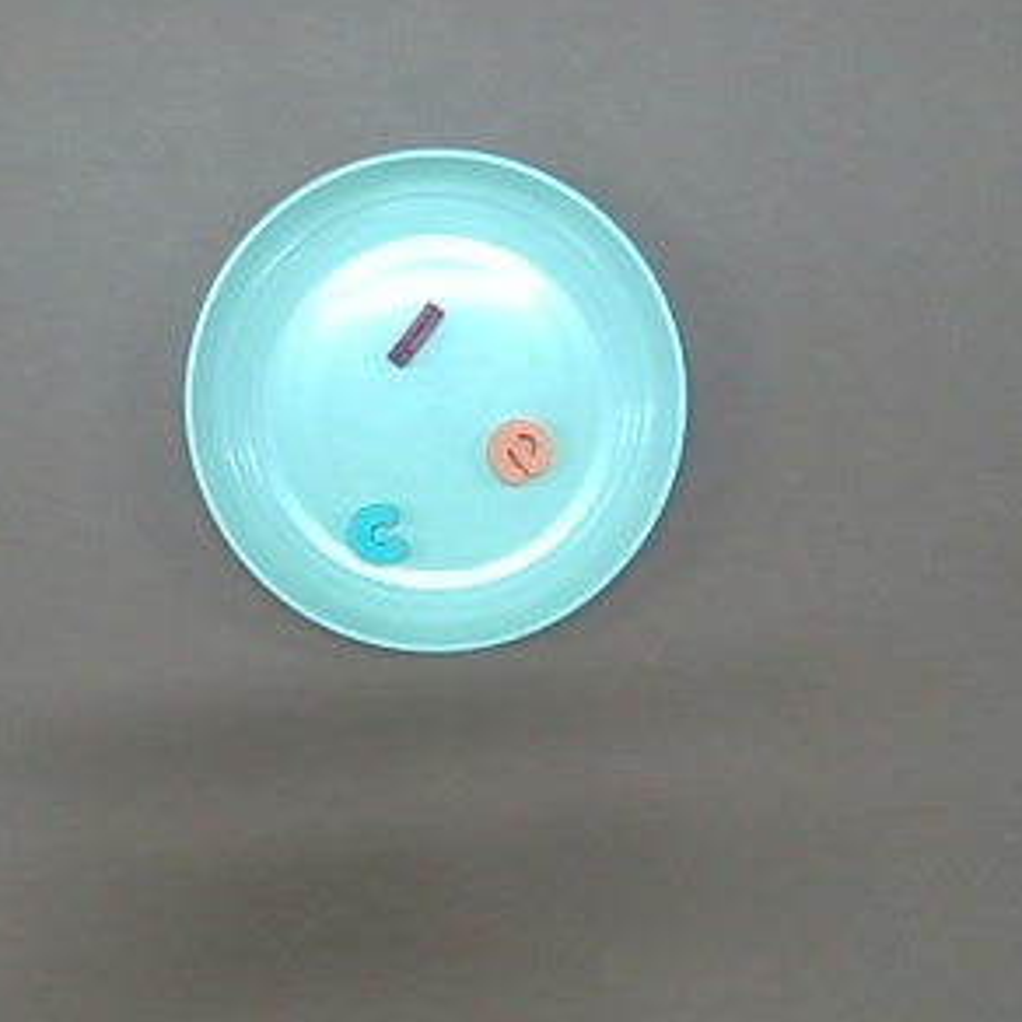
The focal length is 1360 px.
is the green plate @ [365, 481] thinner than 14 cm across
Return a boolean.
False
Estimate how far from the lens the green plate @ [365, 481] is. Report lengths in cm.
55.4 cm.
